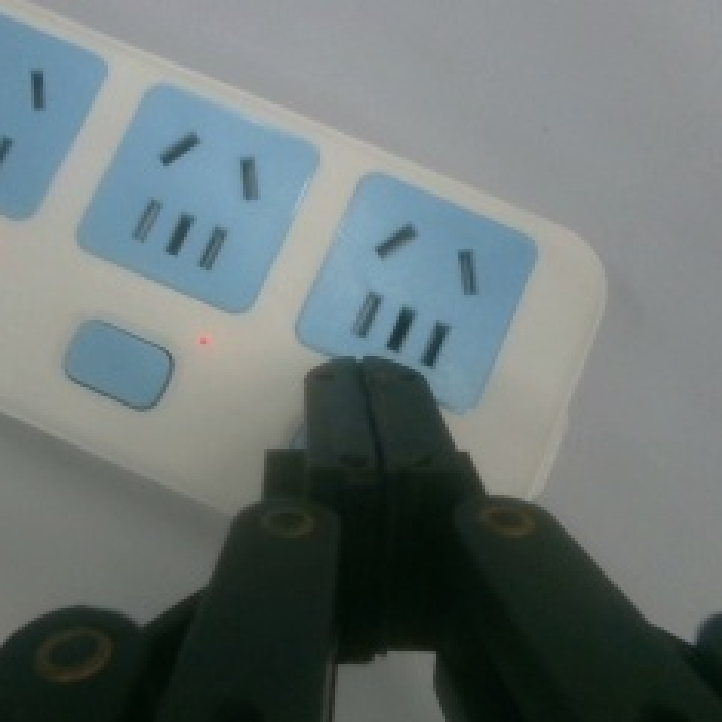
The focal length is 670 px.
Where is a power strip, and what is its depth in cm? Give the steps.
Location: (102, 241)
Edges: (53, 431), (203, 77)
Span in the image = √((203 − 53)² + (431 − 77)²) = 384 px
Actual span ≈ 6.9 cm
Distance from the camera = focal length × actual span ÷ span in the image = 670 × 6.9 ÷ 384 = 12.0 cm
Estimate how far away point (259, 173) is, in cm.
12.0
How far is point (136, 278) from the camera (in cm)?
11.8
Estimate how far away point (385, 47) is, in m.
0.156
